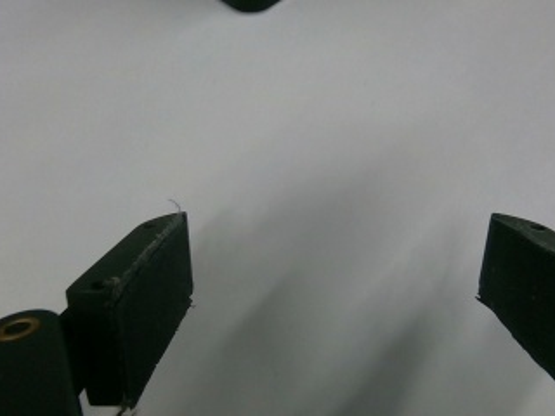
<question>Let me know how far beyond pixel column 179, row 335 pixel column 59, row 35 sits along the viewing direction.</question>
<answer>It's 7.1 centimetres deeper.</answer>
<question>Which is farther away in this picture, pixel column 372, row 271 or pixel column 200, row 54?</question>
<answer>I'd go with pixel column 200, row 54.</answer>
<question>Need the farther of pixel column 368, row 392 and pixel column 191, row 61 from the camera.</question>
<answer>It's pixel column 191, row 61.</answer>
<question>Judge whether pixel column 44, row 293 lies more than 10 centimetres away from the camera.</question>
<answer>Yes</answer>
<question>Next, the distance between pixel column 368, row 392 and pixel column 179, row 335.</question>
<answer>It's about 6.4 centimetres.</answer>
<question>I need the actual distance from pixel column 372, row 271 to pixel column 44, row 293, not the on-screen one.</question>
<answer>About 11.7 centimetres apart.</answer>
